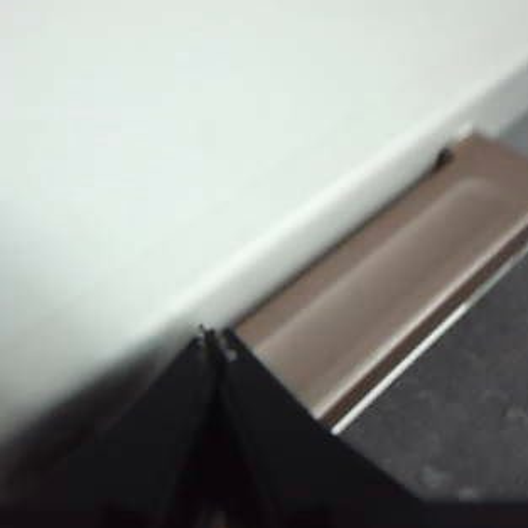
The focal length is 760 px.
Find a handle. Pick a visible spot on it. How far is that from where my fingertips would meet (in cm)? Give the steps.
Where the fingertips would meet: pixel (221, 386), depth: about 12.3 cm
Handle: pixel (422, 260), depth: about 16.3 cm
Ahead = object depth - fingertip depth = 16.3 - 12.3 = 4.0 cm
Right of the fingertips: about 4.3 cm
Down from the fingertips: about -1.7 cm
Total distance = sqrt(ahead^2 + right^2 + down^2) = sqrt(4.0^2 + 4.3^2 + (-1.7)^2) = 6.1 cm
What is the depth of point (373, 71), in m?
0.183
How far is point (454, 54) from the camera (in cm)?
18.9
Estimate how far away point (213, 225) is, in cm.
14.8
